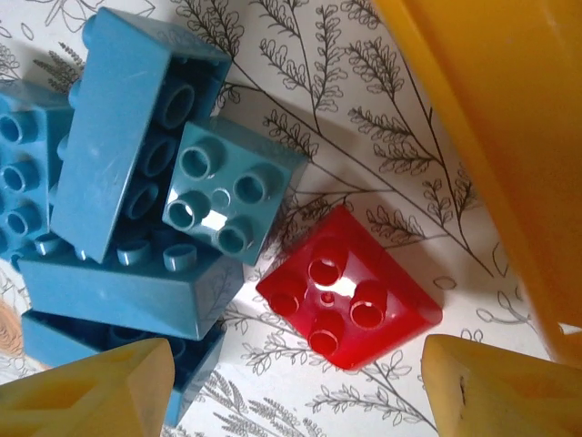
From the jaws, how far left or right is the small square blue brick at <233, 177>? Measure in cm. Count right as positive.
-1.7
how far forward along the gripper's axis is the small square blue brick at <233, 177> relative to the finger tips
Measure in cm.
2.0
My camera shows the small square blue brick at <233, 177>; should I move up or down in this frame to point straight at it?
up
